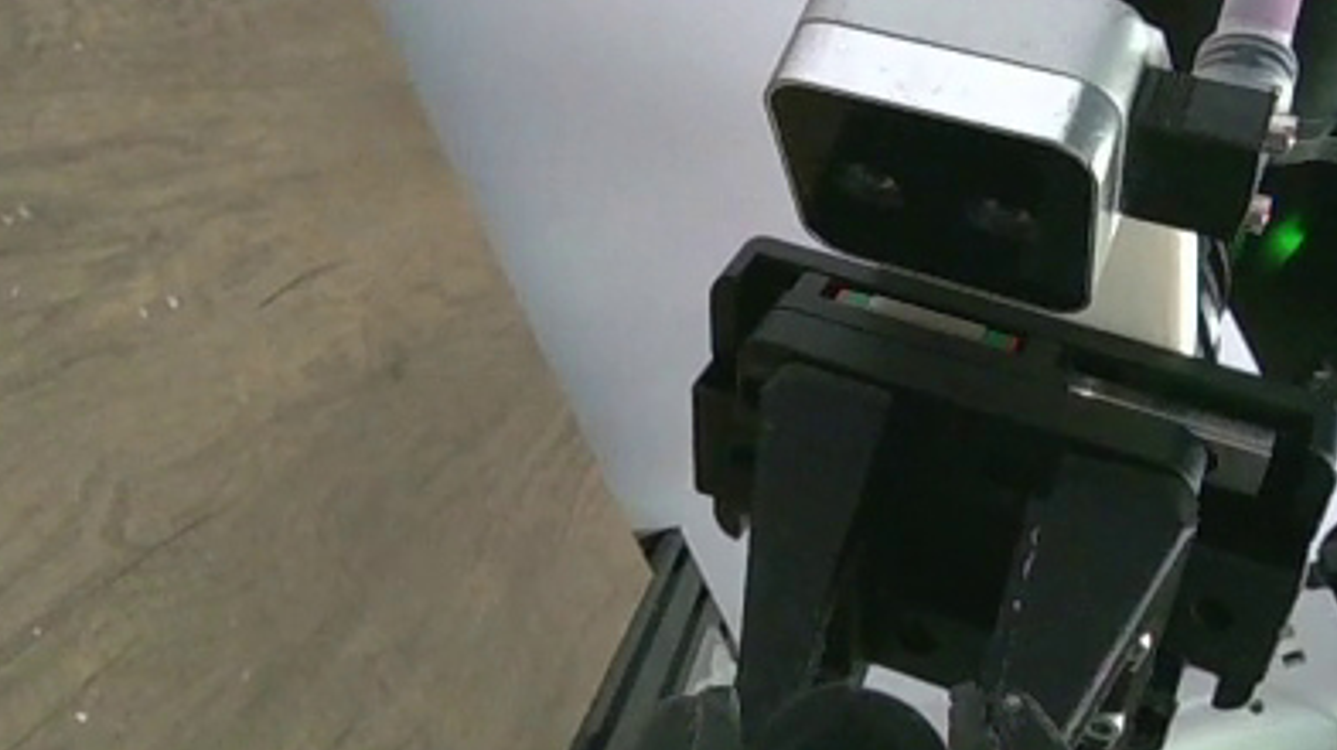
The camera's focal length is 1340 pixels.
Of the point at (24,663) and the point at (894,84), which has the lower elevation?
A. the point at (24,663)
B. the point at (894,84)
A
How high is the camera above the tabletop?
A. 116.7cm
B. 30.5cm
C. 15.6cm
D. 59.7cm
B
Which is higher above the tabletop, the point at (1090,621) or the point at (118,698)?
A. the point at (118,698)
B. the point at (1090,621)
B
